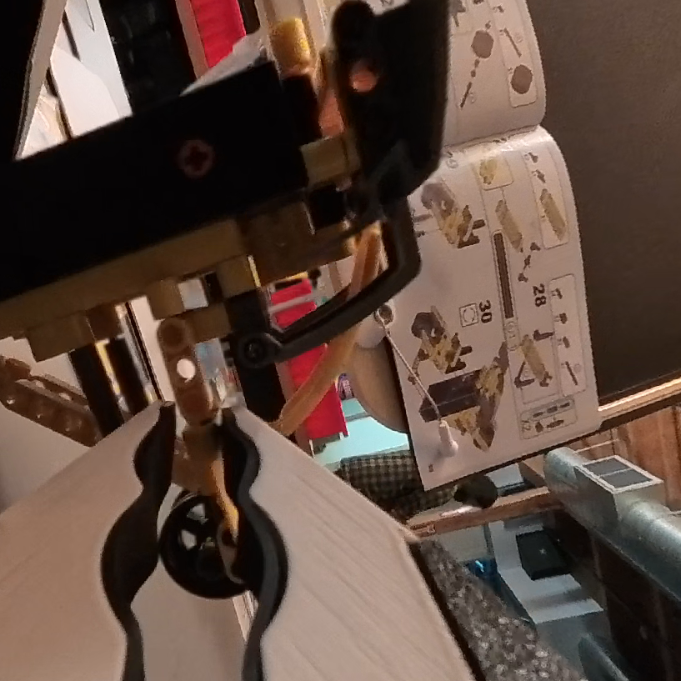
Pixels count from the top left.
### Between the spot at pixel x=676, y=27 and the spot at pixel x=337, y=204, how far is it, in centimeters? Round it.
42 cm

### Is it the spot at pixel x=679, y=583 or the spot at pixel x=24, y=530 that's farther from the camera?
the spot at pixel x=679, y=583

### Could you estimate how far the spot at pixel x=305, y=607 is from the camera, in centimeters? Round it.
8 cm

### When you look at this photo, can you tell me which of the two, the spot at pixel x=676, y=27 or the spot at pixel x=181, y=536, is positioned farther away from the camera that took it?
the spot at pixel x=676, y=27

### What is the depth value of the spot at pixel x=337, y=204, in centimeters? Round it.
15 cm

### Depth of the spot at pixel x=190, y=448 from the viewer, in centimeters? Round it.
15 cm

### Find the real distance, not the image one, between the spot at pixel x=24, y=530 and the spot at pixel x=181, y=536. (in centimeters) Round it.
7 cm

